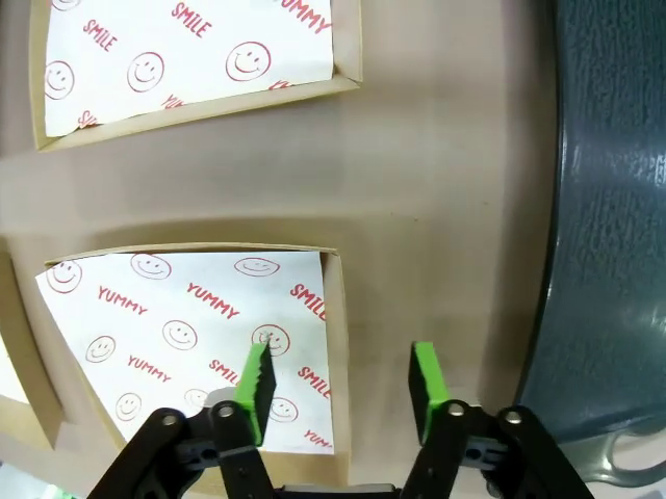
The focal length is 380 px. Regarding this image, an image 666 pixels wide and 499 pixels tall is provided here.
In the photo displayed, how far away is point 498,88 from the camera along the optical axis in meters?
0.128

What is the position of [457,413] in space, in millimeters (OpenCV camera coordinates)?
(37, 46, 103)

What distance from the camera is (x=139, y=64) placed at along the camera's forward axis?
12.9 cm

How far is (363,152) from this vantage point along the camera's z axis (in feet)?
0.463

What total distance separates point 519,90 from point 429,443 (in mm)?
131

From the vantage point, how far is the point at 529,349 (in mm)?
152

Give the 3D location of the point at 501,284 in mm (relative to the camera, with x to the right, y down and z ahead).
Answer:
(74, 12, 156)

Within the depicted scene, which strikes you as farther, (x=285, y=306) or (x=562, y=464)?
(x=285, y=306)

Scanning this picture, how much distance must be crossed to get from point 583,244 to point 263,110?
0.146 m

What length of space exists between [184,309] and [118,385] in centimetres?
6.1

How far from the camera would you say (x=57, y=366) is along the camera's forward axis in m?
0.193

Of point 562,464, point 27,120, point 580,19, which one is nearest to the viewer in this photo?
point 562,464

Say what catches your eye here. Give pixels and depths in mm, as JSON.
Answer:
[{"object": "box", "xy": [188, 333], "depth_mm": 171}]

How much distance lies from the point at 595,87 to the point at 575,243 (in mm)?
69

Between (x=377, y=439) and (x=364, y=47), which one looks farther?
(x=377, y=439)

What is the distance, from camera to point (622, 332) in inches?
6.13

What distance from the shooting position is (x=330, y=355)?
17.3cm

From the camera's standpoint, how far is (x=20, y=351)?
0.547 feet
